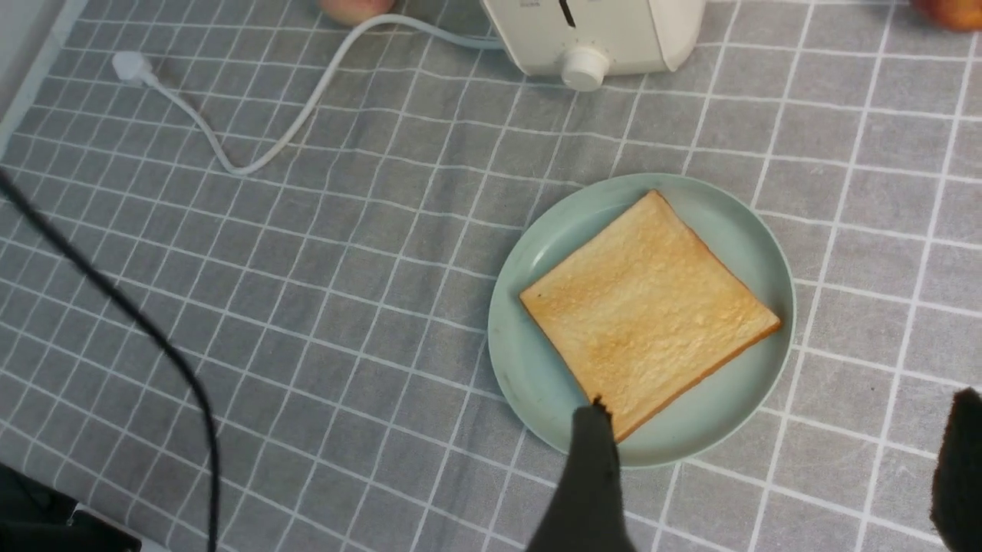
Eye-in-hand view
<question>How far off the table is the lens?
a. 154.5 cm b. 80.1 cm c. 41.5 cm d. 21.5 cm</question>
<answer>c</answer>
